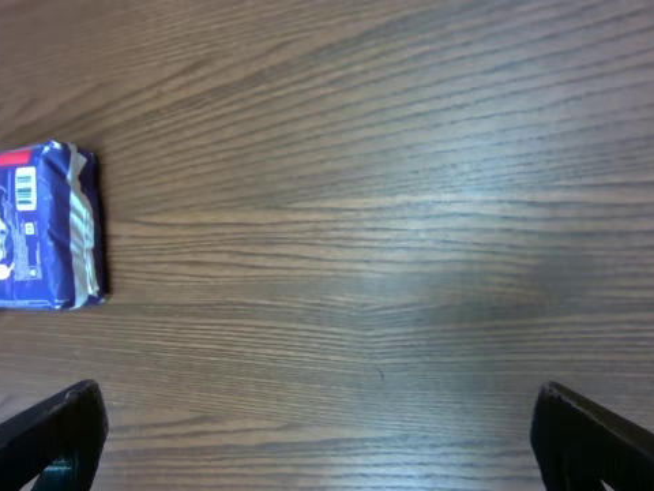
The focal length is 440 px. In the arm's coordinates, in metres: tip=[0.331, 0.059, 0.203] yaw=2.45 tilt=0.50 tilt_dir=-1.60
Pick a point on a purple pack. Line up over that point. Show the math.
Purple pack: pixel (27, 261)
Going straight down, the gripper lands at: (417, 284)
Offset right in the picture ~ -0.294 m
Offset up in the picture ~ 0.008 m
Picture right, in the arm's axes = (cos(yaw), sin(yaw)) = (cos(2.45), sin(2.45)) = (-0.770, 0.638)
Picture up, in the arm's axes = (-sin(yaw), cos(yaw)) = (-0.638, -0.770)
Move = offset right * picture right + offset up * picture up = -0.294 * (-0.770, 0.638) + 0.008 * (-0.638, -0.770) = (0.221, -0.194) m
Goal = tip + move = (0.331, 0.059) + (0.221, -0.194) = (0.552, -0.135) m
Distance to move = sqrt(0.221**2 + (-0.194)**2) = 0.294 m
Lined up already (within 0.02 m)? 0.294 >= 0.02, so no
